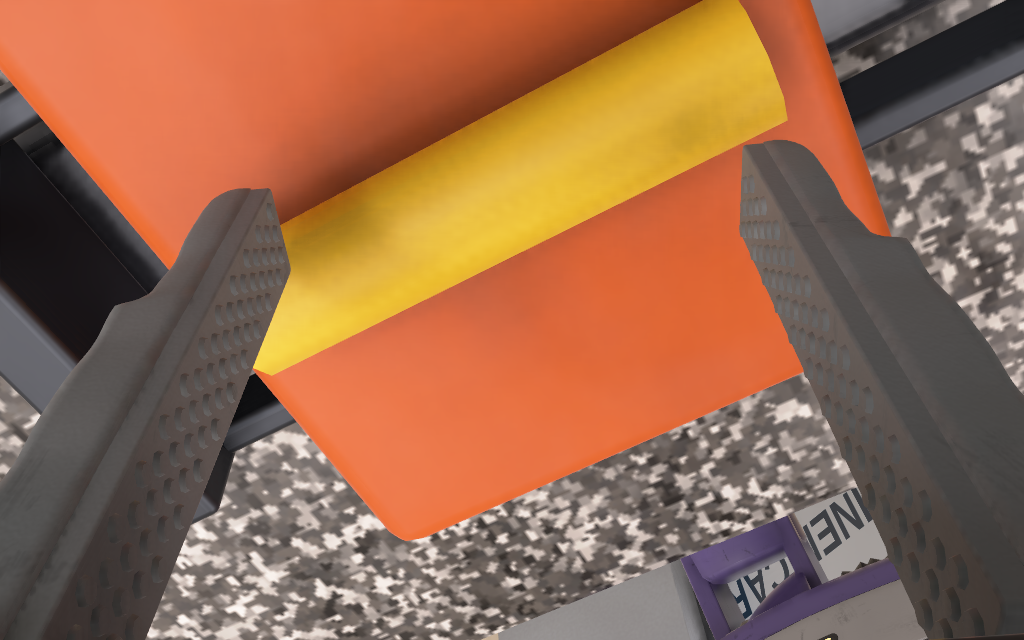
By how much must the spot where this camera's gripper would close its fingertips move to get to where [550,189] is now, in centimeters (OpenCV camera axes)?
(0.8, -0.5, 0.9)

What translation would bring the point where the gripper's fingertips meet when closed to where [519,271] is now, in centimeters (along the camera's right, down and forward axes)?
(0.2, 0.9, 4.7)

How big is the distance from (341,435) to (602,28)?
11.6cm

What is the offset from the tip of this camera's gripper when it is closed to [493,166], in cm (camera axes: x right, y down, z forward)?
(-0.3, -0.9, 0.9)

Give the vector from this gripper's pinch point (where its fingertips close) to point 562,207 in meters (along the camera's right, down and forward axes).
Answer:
(0.010, -0.002, 0.011)

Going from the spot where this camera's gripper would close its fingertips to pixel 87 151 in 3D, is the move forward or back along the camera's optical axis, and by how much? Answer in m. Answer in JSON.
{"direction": "forward", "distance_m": 0.027}

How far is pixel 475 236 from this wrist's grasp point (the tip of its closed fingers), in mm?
15

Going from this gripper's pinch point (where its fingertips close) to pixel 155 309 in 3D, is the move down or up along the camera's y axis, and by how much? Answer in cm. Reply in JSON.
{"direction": "down", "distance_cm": 1.8}

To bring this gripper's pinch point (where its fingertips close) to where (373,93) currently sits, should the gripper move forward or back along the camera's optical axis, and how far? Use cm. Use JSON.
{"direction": "forward", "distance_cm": 2.3}

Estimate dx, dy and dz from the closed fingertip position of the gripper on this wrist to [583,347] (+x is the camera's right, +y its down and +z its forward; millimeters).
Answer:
(18, 26, 59)

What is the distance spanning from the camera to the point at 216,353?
0.131 meters

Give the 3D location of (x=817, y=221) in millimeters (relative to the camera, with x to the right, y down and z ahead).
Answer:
(43, -14, 133)

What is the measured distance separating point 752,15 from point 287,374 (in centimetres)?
13.0

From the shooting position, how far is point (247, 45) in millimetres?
184

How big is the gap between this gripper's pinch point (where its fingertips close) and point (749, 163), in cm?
4.2

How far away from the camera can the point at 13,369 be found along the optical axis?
23.5 centimetres

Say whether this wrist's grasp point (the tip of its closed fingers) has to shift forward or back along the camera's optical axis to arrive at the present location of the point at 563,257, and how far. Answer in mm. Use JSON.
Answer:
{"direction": "forward", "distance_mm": 46}

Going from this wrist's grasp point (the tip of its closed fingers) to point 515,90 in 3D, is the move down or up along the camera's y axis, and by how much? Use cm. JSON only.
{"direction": "up", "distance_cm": 2.7}

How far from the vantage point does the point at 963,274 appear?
12.35 inches

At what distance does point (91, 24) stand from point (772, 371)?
16.8 centimetres
